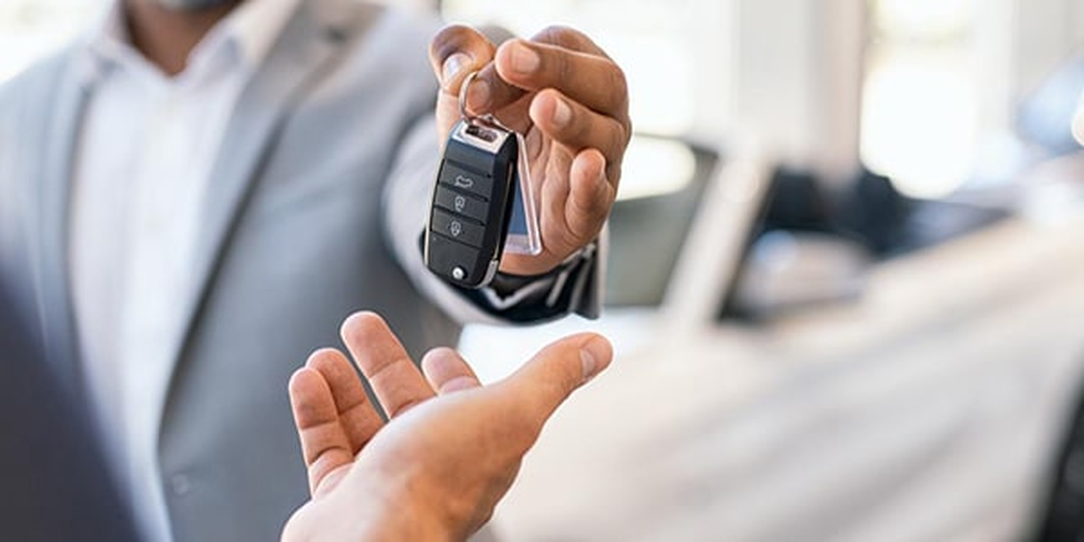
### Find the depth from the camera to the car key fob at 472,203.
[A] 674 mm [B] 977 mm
[B] 977 mm

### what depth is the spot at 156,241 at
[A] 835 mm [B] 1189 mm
[B] 1189 mm

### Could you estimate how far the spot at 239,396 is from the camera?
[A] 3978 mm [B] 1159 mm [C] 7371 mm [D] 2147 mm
[B] 1159 mm

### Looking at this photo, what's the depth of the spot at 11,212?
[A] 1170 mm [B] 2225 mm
[A] 1170 mm

